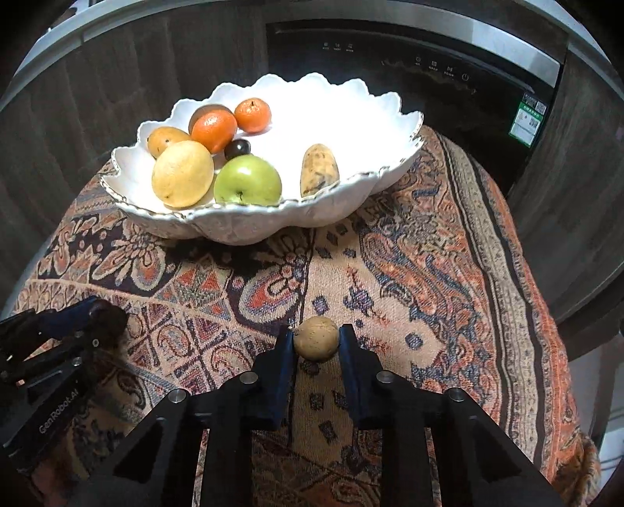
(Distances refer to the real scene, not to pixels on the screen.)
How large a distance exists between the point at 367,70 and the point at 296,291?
1.429ft

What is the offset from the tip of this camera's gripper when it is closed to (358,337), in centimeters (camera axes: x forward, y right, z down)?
(0.1, 2.3, 0.2)

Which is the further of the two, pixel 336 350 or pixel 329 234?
pixel 329 234

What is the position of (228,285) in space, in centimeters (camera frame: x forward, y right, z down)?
(15.0, -5.7, 1.1)

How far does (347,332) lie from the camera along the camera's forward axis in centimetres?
10.5

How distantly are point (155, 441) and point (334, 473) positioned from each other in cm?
8.6

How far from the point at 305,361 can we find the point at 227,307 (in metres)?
0.058

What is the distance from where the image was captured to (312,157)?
0.176 meters

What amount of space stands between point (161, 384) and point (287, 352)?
87 millimetres

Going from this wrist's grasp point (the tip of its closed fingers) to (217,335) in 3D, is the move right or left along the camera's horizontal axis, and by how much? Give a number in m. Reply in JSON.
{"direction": "left", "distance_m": 0.059}

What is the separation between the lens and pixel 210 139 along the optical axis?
0.181 m

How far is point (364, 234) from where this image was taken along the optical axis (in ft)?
0.571

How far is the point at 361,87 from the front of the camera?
0.220m

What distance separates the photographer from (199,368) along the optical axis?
117mm

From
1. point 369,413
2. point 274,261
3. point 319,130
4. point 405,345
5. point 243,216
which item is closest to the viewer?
point 369,413

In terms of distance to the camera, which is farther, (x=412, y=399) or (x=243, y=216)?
(x=243, y=216)

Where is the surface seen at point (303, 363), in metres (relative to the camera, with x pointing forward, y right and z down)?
(0.122, -0.006, 0.051)

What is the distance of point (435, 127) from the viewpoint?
337 millimetres

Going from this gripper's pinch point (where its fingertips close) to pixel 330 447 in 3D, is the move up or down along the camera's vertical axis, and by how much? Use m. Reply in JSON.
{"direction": "down", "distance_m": 0.052}

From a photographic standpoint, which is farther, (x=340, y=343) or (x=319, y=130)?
(x=319, y=130)

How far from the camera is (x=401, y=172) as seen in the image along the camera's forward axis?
139 mm

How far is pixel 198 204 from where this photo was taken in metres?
0.182

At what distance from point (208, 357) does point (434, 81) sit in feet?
1.539

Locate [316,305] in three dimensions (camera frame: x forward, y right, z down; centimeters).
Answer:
(14.2, 0.1, 2.2)

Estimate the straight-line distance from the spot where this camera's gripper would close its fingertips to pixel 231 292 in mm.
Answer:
61

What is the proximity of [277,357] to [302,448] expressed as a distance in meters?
0.054

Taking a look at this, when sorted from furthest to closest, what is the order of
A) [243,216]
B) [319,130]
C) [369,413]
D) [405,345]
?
[319,130], [405,345], [243,216], [369,413]
